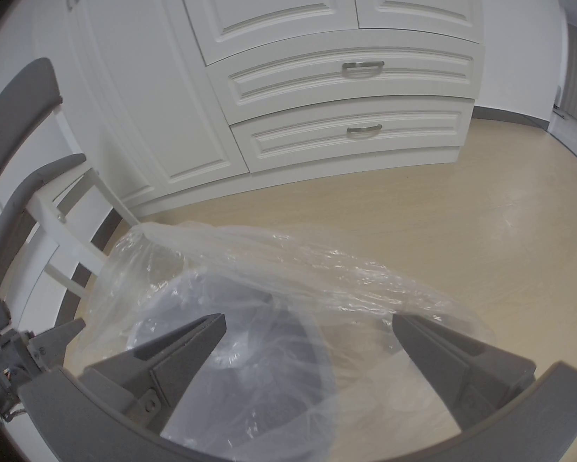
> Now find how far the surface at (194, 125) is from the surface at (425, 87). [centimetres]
69.5 cm.
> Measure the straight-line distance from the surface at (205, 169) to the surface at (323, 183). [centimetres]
43.6 cm.
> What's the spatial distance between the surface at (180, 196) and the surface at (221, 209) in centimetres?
23.7 cm.
